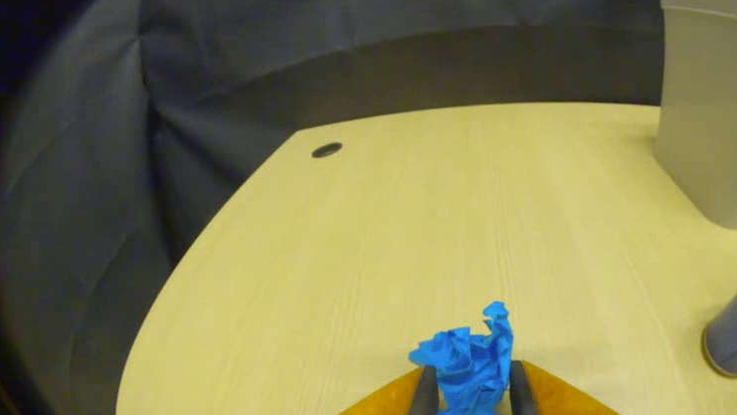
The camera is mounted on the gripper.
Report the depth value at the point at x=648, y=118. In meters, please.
0.39m
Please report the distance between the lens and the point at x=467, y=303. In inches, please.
8in
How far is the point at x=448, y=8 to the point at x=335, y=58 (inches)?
9in
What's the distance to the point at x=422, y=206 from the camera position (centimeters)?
33cm
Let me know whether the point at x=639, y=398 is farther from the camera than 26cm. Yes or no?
no
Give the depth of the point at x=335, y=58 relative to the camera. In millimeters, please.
573mm
